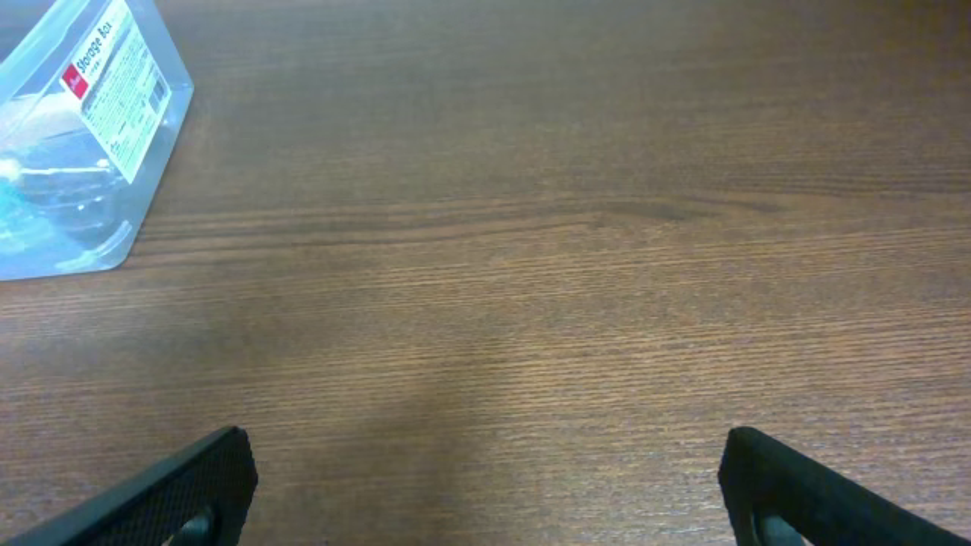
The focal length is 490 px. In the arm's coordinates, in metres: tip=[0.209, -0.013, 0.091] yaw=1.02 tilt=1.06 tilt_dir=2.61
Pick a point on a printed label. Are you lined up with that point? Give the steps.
Printed label: pixel (113, 78)
Spot straight below the gripper: (489, 534)
Error right in the picture ≈ -0.183 m
Error up in the picture ≈ 0.187 m
Picture right, in the arm's axes = (cos(yaw), sin(yaw)) = (cos(1.02), sin(1.02)) = (0.523, 0.852)
Picture up, in the arm's axes = (-sin(yaw), cos(yaw)) = (-0.852, 0.523)
Move = error right × picture right + error up × picture up = -0.183 × (0.523, 0.852) + 0.187 × (-0.852, 0.523) = (-0.255, -0.058) m
New position = tip + move = (0.209, -0.013) + (-0.255, -0.058) = (-0.046, -0.071) m
Length of the move = √((-0.255)² + (-0.058)²) = 0.262 m
Lined up (within 0.02 m)? 0.262 ≥ 0.02, so no
